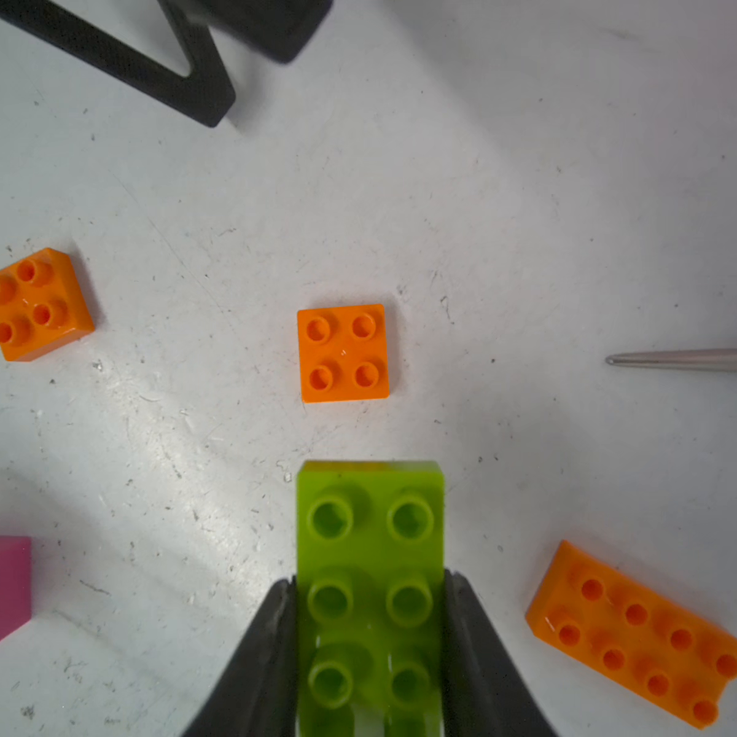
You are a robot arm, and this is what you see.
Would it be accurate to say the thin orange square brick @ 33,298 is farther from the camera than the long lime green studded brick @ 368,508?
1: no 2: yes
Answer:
2
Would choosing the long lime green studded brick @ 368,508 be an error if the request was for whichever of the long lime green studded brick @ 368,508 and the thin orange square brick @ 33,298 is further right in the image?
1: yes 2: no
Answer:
2
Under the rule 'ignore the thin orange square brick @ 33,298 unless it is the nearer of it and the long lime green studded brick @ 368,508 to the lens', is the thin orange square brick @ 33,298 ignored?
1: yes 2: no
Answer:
1
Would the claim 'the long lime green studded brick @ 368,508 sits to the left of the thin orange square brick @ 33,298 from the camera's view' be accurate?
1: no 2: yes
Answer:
1
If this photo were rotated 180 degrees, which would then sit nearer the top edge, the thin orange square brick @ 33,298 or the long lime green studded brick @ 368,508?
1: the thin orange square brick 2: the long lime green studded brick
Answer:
2
